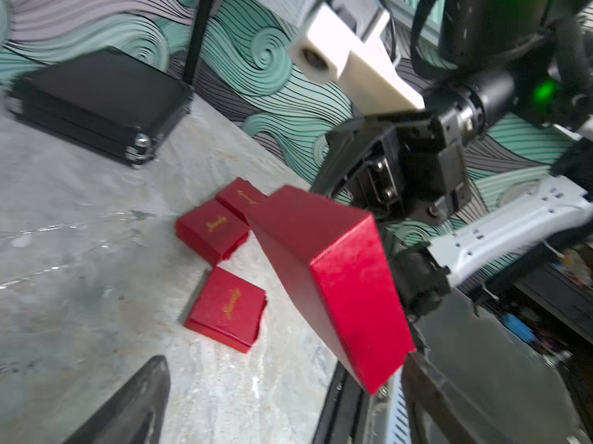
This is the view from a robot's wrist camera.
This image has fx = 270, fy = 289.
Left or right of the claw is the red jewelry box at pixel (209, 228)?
left
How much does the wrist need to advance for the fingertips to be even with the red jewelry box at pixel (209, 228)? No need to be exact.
roughly 29 cm
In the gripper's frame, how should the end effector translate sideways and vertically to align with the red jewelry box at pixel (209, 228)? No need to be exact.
left 11 cm, down 12 cm
